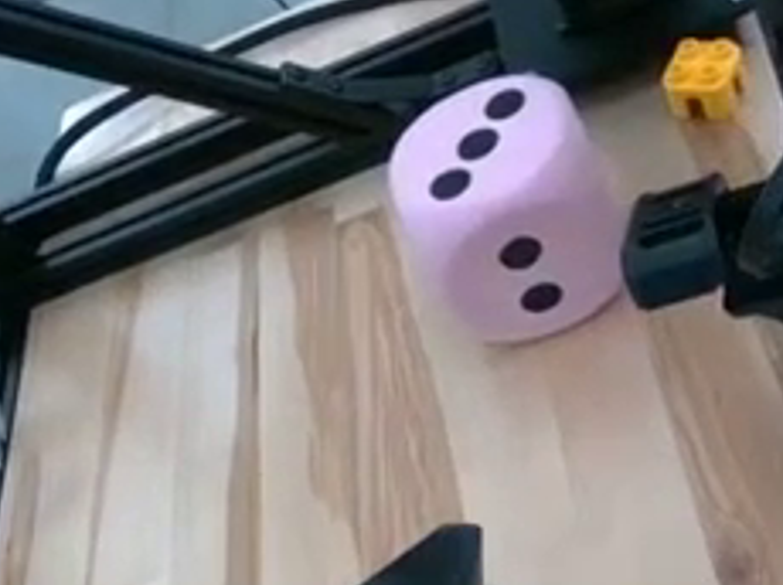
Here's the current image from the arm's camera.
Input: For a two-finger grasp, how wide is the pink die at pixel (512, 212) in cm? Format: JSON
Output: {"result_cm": 8.3}
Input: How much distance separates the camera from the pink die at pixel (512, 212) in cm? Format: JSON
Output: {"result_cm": 41.5}
